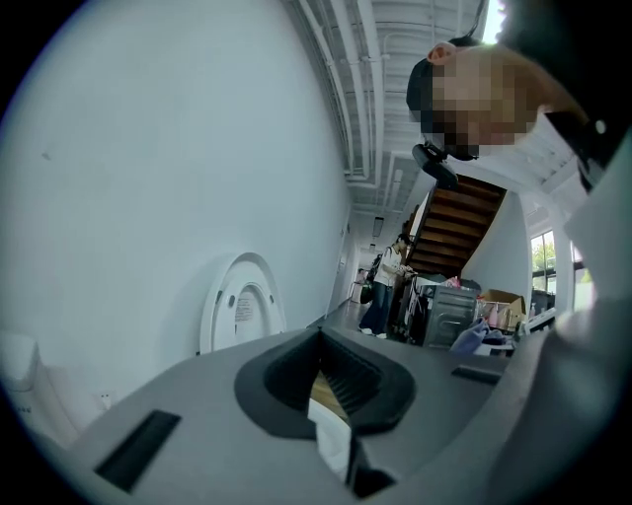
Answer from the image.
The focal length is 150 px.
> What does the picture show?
A wide-angle view of a white indoor space with a gripper in front, a person leaning in at the top right with their face pixelated, a toilet seat standing up on the left, and another person near cluttered items by a staircase.
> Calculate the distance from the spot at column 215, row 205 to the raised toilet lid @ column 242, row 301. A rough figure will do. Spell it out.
thirty-eight centimetres
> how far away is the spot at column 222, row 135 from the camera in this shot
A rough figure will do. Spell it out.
thirty-nine centimetres
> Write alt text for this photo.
Fisheye view past a grey and black gripper toward a white wall, a raised toilet seat and a wooden staircase.
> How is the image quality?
It is a bright but slightly soft fisheye image with dark corners and strong distortion.
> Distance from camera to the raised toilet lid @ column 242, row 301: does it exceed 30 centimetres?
yes
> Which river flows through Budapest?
The Danube
